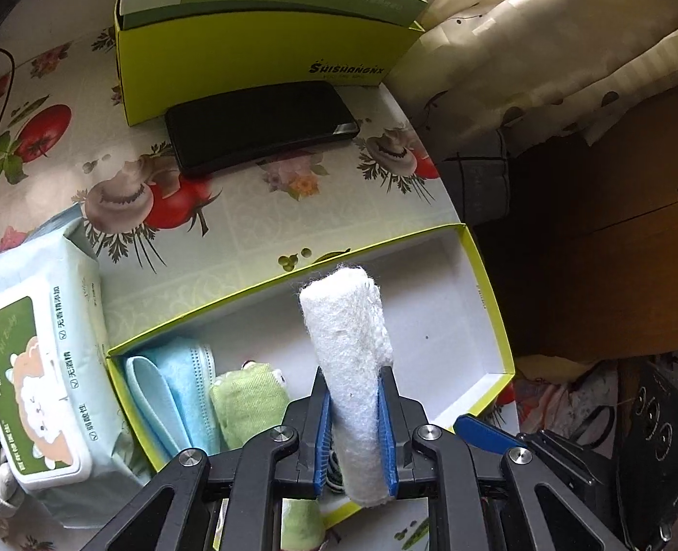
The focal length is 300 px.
From this vantage point, how far off is the tray seen at (492, 309)? (in inches)
9.6

Work out how far the white towel roll seen at (349, 363) is from the camera's viewpoint. (in inches)
3.7

Determine whether the tabletop seen at (237, 217) is positioned farther from the camera than the surface at (216, 305).
Yes.

How much farther into the scene does the surface at (505, 202) lie than the surface at (412, 258)? (in inches)
15.2

Can you tell how far the surface at (325, 131) is from the camera? (in inches)
9.4

What distance separates the surface at (171, 184) from the camera? (in inches)
7.3

Depth to the surface at (413, 189), please. (in inches)
10.9

